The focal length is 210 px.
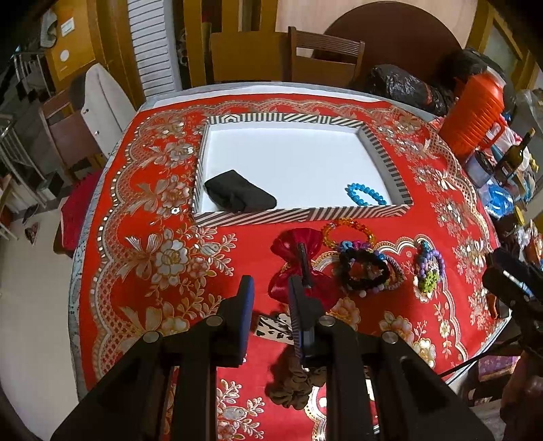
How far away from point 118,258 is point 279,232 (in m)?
0.23

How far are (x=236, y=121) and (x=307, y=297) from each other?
37.2 centimetres

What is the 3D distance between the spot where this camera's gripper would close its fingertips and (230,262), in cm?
13.2

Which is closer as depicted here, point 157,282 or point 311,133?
point 157,282

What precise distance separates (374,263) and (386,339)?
0.20 m

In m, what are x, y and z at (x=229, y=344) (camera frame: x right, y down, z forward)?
(-0.016, 0.044, 0.069)

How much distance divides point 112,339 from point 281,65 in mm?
1126

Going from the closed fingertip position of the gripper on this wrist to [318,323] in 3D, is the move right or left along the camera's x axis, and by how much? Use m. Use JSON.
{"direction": "right", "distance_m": 0.019}

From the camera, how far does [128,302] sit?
0.690ft

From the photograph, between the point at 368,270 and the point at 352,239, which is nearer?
the point at 368,270

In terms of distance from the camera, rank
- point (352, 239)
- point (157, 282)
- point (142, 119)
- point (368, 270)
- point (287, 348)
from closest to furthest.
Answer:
1. point (287, 348)
2. point (157, 282)
3. point (368, 270)
4. point (352, 239)
5. point (142, 119)

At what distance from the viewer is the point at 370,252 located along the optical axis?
271 millimetres

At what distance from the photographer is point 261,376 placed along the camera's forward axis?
18.7 cm

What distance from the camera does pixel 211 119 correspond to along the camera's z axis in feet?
1.15

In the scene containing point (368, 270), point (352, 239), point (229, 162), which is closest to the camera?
point (368, 270)

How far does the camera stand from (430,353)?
7.74 inches

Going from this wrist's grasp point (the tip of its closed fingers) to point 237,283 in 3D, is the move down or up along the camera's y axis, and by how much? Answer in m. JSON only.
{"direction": "down", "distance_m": 0.031}

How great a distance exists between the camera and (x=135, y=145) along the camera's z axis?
1.161ft

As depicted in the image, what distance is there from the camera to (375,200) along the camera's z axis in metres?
0.32

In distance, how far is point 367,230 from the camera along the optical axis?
0.29 meters

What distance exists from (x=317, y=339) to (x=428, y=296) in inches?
11.28

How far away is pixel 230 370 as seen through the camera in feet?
0.62

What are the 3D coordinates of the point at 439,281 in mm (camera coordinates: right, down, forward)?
(273, 87, 251)

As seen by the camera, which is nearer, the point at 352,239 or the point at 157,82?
the point at 352,239

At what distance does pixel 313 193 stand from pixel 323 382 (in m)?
0.26

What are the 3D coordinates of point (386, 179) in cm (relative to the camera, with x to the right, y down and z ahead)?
(21.2, -8.9, 34.0)

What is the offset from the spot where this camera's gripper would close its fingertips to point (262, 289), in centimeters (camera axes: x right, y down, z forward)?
(-1.1, 3.8, 10.8)
